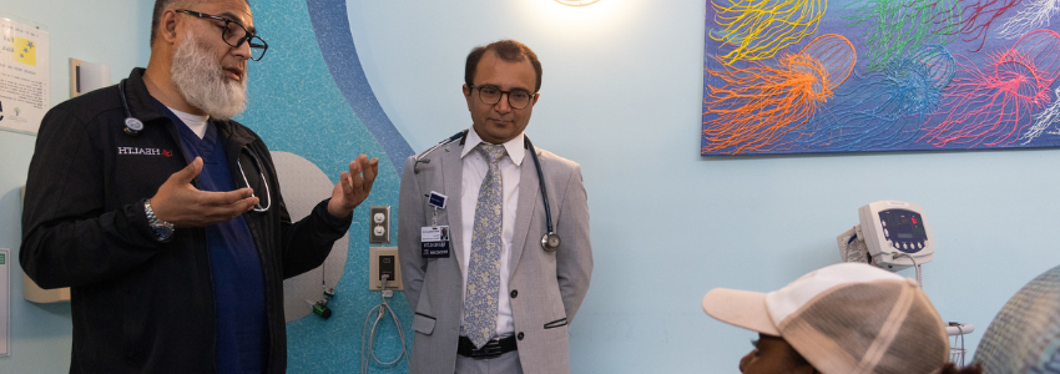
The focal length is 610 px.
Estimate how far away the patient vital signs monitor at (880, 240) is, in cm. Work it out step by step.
Opposite edges: (837, 237), (933, 237)
True size ≈ 31.5 cm
Apparent size = 933 - 837 = 96 px
Depth = focal length × true size / apparent size = 610 × 31.5 / 96 = 200.2 cm
